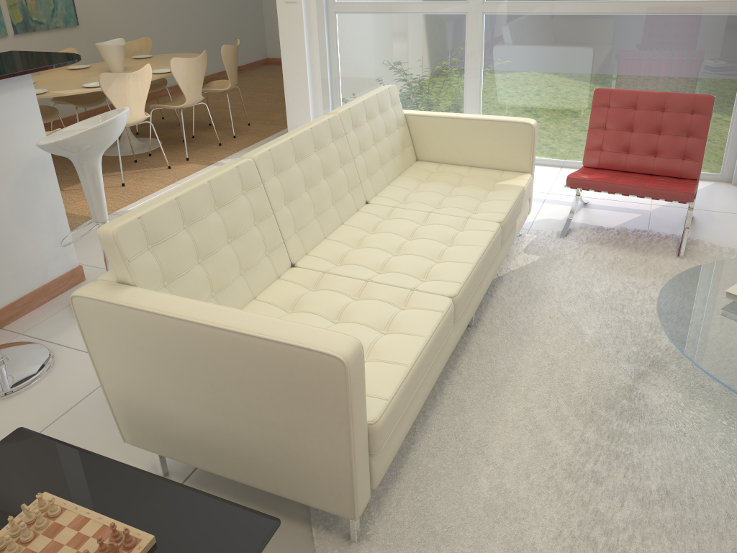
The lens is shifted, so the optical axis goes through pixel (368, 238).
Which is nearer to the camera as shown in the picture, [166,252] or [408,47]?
[166,252]

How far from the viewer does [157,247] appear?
83.2 inches

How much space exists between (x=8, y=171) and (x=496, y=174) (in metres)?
2.62

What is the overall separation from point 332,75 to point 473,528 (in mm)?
4457

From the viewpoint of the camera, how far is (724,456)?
7.35ft

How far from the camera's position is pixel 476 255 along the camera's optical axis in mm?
2795

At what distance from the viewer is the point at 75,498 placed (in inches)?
64.6

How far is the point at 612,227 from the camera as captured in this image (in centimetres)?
409

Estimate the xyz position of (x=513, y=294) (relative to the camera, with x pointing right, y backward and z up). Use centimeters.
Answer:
(76, -334, -29)

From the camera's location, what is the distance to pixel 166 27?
27.4ft

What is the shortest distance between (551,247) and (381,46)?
2.54 metres

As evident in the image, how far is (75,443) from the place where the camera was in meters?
2.43

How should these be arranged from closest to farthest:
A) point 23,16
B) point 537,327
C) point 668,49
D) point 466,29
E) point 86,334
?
1. point 86,334
2. point 537,327
3. point 668,49
4. point 466,29
5. point 23,16

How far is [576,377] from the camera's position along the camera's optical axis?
2682mm

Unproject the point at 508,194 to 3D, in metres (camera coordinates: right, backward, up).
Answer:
(0.76, -3.46, 0.24)

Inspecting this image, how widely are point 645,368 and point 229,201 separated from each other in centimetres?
187

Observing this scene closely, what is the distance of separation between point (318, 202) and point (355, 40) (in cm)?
297

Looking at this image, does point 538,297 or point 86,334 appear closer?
point 86,334

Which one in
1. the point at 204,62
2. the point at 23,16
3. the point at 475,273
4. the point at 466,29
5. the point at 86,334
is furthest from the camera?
the point at 23,16

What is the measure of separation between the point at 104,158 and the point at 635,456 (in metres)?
5.24

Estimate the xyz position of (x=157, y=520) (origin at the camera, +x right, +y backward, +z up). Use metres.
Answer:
(-0.52, -1.57, -0.69)

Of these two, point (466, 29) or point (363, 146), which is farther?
point (466, 29)

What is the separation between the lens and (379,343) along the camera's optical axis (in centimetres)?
220
